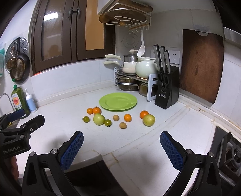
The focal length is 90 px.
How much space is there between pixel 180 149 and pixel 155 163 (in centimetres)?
20.5

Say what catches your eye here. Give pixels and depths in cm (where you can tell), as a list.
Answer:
- stove burner (230, 152)
- black knife block (167, 91): 43.6 cm
- empty green plate (118, 101): 54.9 cm
- yellow-green apple (149, 120): 34.5 cm
- wooden cutting board (201, 64)
- green apple (98, 119): 36.0 cm

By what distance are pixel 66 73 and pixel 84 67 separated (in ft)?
0.475

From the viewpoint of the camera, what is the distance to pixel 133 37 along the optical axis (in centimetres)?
61.8

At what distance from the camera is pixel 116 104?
0.529 meters

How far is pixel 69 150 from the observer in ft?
0.233

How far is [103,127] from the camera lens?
367 mm

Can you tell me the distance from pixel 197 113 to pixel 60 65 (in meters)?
1.011

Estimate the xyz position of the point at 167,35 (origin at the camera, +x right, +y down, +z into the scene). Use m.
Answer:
(0.307, -0.461, 0.451)

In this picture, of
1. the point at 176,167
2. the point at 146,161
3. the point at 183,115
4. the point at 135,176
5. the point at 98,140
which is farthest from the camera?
the point at 183,115

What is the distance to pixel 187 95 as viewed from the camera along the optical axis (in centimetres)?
49.2

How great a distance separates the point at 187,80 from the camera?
44.0 centimetres

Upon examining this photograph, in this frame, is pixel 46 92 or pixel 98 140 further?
pixel 46 92

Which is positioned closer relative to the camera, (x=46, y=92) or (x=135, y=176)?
(x=135, y=176)

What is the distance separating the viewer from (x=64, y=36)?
18.84 inches

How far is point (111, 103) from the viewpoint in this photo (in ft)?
1.738

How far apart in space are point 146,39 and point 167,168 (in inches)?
32.29

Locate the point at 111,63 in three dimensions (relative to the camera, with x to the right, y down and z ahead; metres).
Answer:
(-0.084, -0.320, 0.686)
